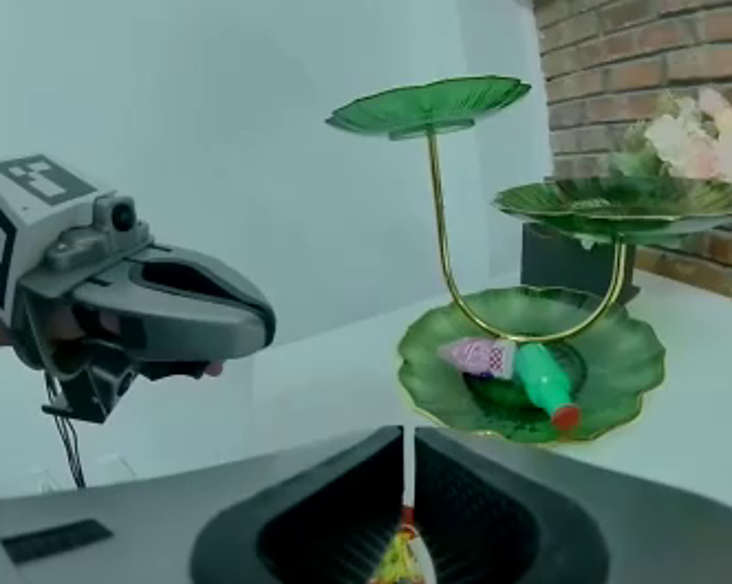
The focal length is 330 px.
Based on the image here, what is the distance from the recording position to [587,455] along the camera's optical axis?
0.212 metres

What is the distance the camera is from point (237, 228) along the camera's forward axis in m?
0.695

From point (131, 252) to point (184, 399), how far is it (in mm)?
721

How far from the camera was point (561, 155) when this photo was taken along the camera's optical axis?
632 mm

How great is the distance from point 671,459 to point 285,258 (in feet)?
2.357

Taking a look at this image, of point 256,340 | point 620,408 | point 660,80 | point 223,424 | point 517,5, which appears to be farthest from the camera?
point 223,424

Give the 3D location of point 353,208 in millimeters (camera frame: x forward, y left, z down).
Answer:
(730, 29, -185)

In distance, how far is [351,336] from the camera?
1.564 feet

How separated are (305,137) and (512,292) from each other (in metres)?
0.529

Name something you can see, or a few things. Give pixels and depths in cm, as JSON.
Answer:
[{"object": "packet", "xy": [397, 565], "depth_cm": 17.2}]

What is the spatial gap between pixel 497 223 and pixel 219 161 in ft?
2.025

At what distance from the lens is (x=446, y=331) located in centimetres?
37.2

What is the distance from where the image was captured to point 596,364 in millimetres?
269

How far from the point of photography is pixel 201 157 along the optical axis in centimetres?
63.6

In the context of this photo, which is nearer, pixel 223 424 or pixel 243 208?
pixel 243 208

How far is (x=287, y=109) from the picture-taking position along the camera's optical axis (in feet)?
2.091

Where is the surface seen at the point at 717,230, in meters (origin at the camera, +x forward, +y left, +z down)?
(0.357, -0.561, -0.087)

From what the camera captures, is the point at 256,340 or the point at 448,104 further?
the point at 448,104
